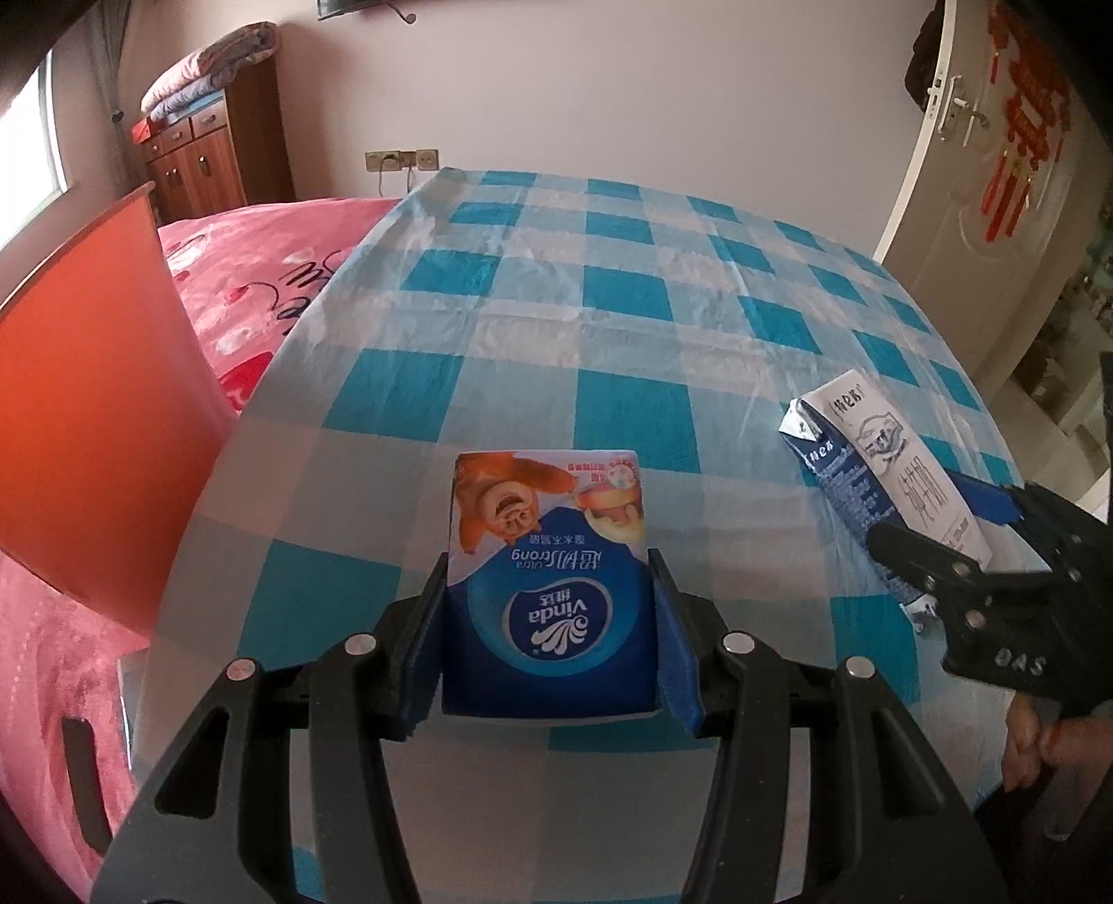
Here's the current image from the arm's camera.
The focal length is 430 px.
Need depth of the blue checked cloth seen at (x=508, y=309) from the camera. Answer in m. 0.232 m
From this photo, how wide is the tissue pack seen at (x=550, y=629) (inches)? 1.9 in
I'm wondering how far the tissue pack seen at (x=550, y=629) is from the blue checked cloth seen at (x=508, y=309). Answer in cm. 18.6 cm
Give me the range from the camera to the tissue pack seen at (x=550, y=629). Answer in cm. 9.3 cm
